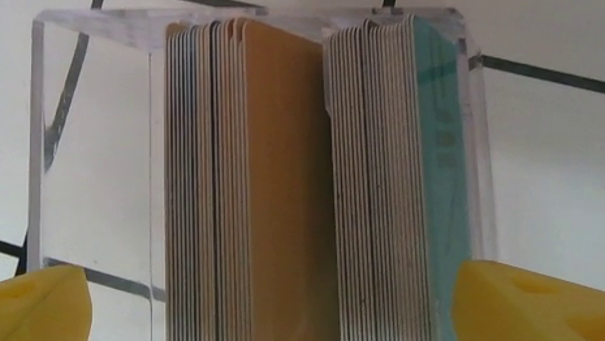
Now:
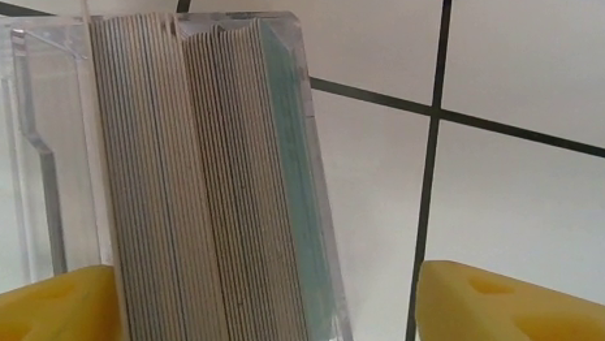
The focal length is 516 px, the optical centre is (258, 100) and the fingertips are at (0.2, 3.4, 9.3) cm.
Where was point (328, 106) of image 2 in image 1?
[549, 97]
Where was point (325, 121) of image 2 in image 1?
[545, 115]
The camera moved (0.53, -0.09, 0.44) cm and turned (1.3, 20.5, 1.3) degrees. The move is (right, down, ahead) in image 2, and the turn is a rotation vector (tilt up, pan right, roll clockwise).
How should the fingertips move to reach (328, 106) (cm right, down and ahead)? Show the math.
Match in image 1: (549, 97)
Lens distortion: small, but the parallax is too slight for a reliable depth
Depth by eye ≈ 18.2 cm
Right of the camera = (x − centre x) × depth ÷ focal length = (328 − 258) × 18.2 ÷ 516 = 2.5 cm
Down from the camera = (y − centre y) × depth ÷ focal length = (106 − 100) × 18.2 ÷ 516 = 0.2 cm
From the fingertips = (right, down, depth) − fingertips = (2.5, 0.2, 18.2) − (0.2, 3.4, 9.3) = (2.3, -3.2, 8.9) cm
If I closed now, would that point be between the fingertips? no
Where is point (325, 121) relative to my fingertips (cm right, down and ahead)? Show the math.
Match in image 1: (545, 115)
Lens distortion: small, but the parallax is too slight for a reliable depth
Depth by eye ≈ 18.1 cm
Right of the camera = (x − centre x) × depth ÷ focal length = (325 − 258) × 18.1 ÷ 516 = 2.4 cm
Down from the camera = (y − centre y) × depth ÷ focal length = (121 − 100) × 18.1 ÷ 516 = 0.7 cm
From the fingertips = (right, down, depth) − fingertips = (2.4, 0.7, 18.1) − (0.2, 3.4, 9.3) = (2.2, -2.7, 8.8) cm
If I closed now, would that point be between the fingertips? no
